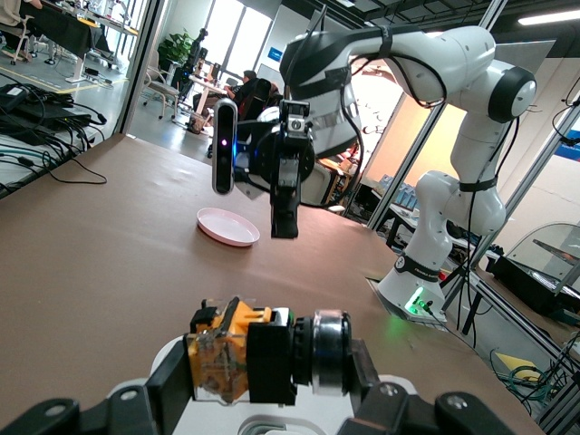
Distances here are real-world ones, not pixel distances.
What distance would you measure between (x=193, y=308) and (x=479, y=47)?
2.259 feet

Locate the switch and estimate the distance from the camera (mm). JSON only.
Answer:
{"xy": [243, 352], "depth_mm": 140}

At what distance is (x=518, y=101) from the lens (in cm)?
65.0

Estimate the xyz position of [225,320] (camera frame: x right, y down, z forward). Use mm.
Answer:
(-29, 42, 150)

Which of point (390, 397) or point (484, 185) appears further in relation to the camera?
point (484, 185)

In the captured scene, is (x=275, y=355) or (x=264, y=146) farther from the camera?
(x=264, y=146)

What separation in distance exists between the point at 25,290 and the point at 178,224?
0.42m

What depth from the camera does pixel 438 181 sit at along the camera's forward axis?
36.24 inches

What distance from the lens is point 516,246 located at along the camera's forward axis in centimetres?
195.4

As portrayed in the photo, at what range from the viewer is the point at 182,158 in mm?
1477

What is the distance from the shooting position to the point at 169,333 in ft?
1.84

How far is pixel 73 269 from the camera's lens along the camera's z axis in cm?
59.9

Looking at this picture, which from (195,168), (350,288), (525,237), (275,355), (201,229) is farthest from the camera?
(525,237)

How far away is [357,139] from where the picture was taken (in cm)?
50.5

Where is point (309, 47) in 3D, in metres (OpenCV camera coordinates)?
(0.023, -0.238, 0.477)

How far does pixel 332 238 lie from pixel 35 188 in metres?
0.93

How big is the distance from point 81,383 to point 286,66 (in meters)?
0.50

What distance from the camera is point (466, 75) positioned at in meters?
0.61
